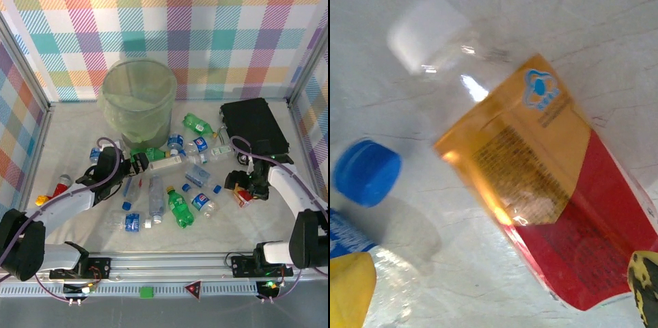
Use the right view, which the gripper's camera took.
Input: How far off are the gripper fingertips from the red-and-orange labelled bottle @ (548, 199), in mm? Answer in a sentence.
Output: Distance from the claw tips to the red-and-orange labelled bottle @ (548, 199) is estimated at 28 millimetres.
